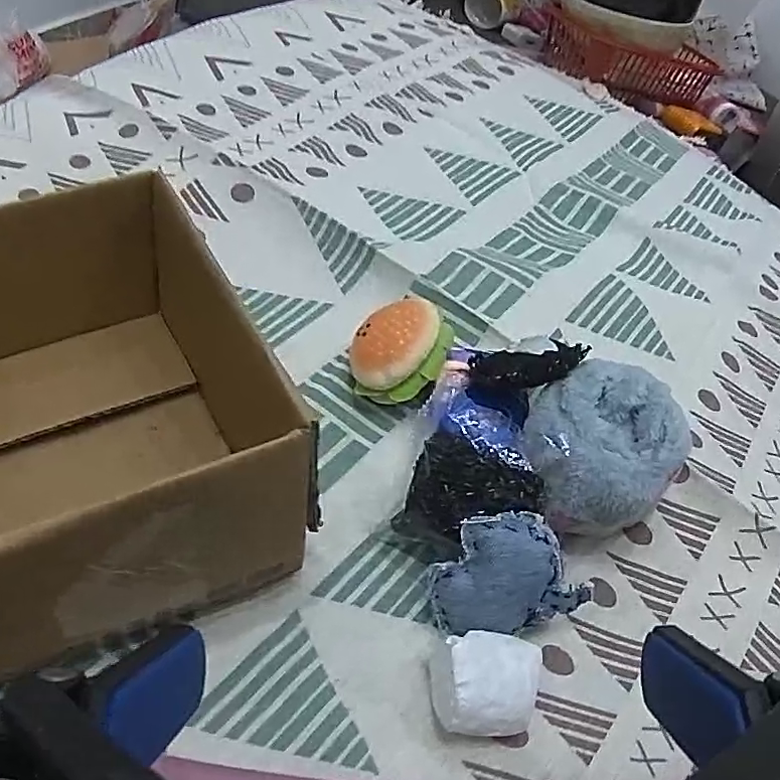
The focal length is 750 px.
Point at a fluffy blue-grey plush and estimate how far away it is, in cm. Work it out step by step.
Position in the image: (609, 436)
Opposite edges: (581, 365), (635, 522)
Size in pixels = sqrt((635 - 581)^2 + (522 - 365)^2) = 166 px
Physical size: about 7.6 cm
Distance from the camera = focal length * physical size / size in pixels = 750 * 7.6 / 166 = 34.3 cm
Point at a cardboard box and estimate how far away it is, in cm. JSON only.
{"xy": [94, 450], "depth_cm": 33.7}
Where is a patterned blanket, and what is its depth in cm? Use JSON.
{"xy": [351, 150], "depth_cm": 53.6}
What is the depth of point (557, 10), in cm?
68.8
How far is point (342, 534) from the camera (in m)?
0.339
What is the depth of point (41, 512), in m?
0.310
